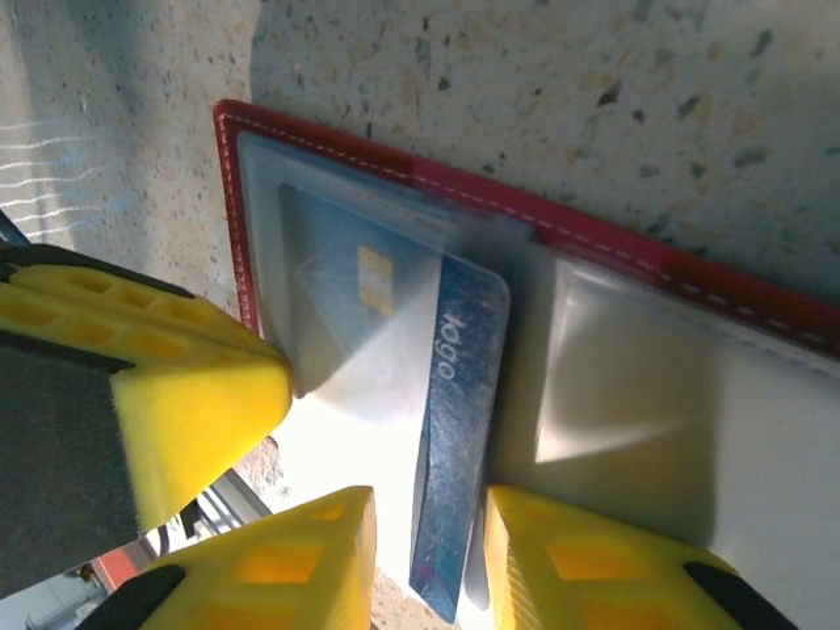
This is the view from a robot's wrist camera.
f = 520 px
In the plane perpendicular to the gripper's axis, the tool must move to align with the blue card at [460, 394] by 5 millimeters to the right and 24 millimeters up.
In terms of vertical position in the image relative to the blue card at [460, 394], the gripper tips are further down.
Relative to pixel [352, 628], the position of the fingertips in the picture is higher.
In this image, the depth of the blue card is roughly 84 millimeters.
